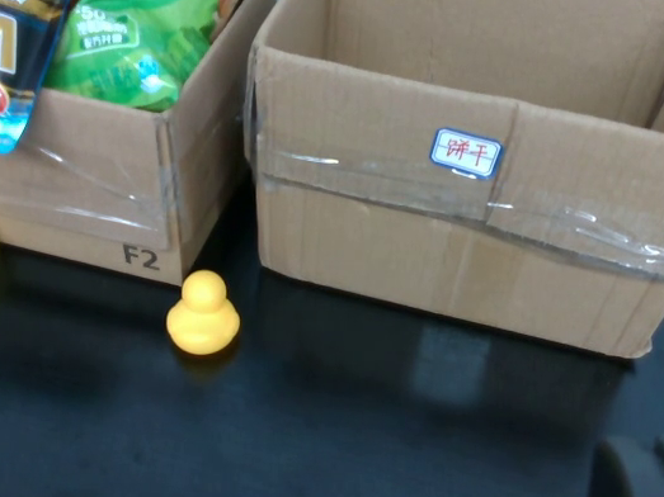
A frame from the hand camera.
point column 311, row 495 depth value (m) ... 0.45
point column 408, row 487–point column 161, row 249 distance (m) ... 0.23
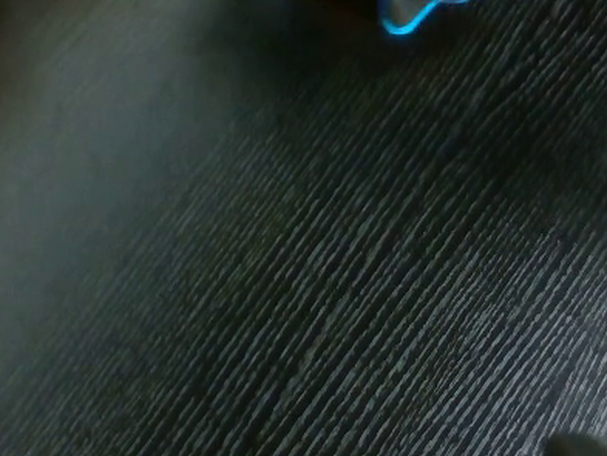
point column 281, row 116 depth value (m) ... 0.46
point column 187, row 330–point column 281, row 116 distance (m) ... 0.12
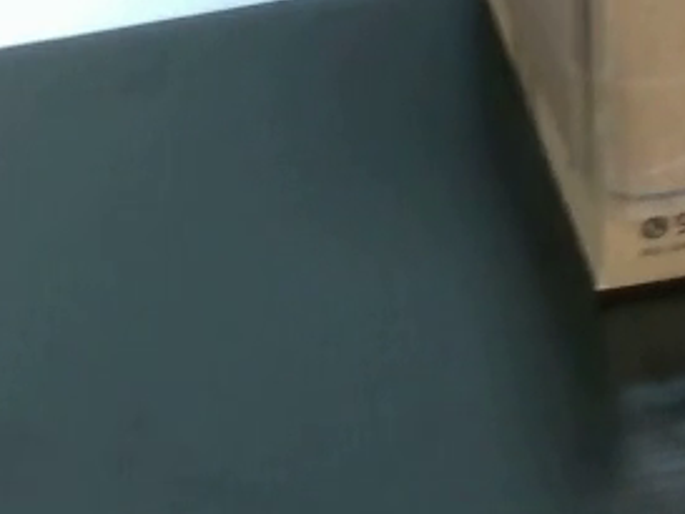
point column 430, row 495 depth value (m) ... 0.41
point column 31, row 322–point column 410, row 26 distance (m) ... 0.20
